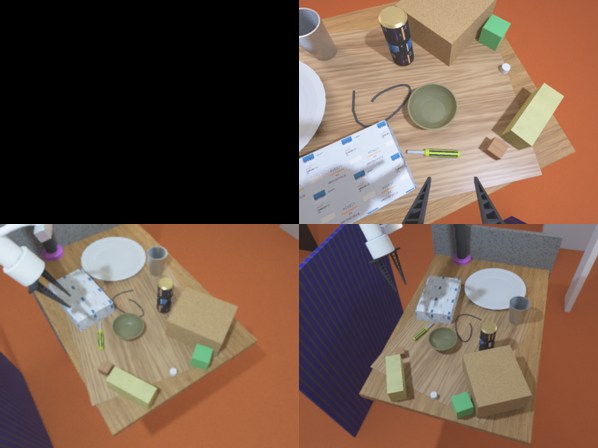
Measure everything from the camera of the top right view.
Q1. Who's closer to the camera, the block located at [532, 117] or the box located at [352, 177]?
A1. box

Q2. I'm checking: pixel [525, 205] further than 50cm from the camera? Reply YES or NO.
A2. YES

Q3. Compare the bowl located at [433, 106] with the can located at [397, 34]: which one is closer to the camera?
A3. can

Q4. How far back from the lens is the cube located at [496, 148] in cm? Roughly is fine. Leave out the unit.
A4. 38

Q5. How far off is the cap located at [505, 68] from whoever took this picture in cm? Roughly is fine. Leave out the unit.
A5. 46

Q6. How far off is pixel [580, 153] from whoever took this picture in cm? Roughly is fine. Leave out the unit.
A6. 122

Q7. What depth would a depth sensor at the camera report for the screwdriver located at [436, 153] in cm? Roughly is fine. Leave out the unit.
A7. 39

